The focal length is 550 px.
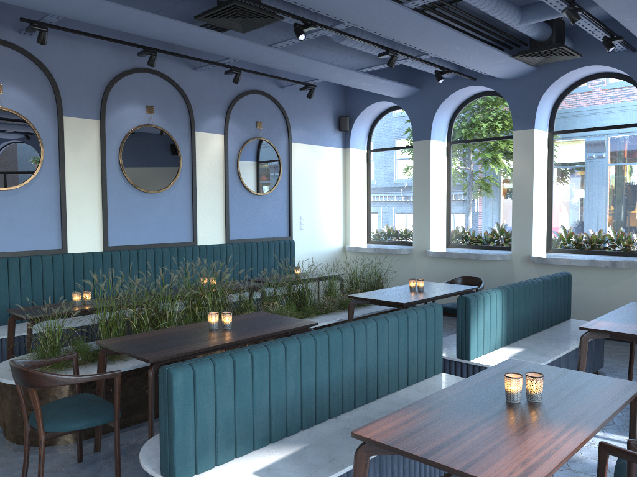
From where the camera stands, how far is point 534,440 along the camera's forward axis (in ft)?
6.80

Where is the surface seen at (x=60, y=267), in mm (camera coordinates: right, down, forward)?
(-2844, 318, 6070)

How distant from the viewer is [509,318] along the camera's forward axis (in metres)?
4.74

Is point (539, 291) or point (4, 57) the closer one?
point (539, 291)

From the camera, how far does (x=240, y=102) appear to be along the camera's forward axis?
25.9ft

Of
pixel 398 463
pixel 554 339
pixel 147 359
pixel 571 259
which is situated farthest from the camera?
pixel 571 259

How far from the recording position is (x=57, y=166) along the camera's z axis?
6.09 m

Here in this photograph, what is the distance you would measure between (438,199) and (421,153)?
0.76m

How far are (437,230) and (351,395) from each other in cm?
576

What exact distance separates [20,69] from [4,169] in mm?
1072

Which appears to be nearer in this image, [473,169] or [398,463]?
[398,463]

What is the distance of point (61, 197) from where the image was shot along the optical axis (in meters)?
6.11

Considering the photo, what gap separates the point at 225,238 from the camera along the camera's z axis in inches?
307

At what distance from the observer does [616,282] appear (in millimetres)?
6724

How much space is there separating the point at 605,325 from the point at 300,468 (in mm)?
2757

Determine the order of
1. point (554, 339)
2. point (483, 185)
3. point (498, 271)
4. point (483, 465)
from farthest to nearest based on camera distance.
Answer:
point (483, 185) → point (498, 271) → point (554, 339) → point (483, 465)

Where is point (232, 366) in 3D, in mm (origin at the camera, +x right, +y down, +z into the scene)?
(-399, 600, 2575)

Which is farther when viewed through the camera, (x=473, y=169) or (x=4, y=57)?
(x=473, y=169)

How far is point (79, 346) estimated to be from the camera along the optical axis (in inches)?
170

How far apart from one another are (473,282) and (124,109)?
15.5ft

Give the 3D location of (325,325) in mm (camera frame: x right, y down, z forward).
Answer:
(74, 901, 5687)

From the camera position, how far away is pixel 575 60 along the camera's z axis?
6935 mm

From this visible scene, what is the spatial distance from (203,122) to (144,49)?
4.77ft
